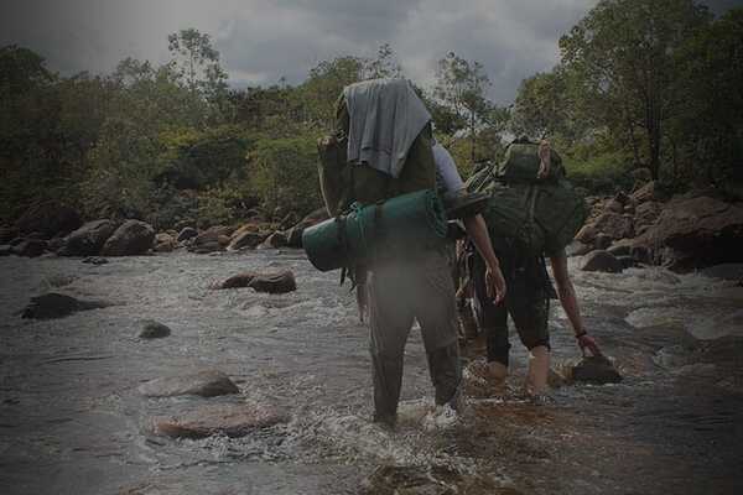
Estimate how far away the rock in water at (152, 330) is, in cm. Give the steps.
Opposite edges: (139, 331), (171, 331)
Physical size: about 37.7 cm
Apparent size = 171 - 139 = 32 px
Focal length: about 650 px
Distance from the camera = focal length * physical size / apparent size = 650 * 37.7 / 32 = 765.8 cm
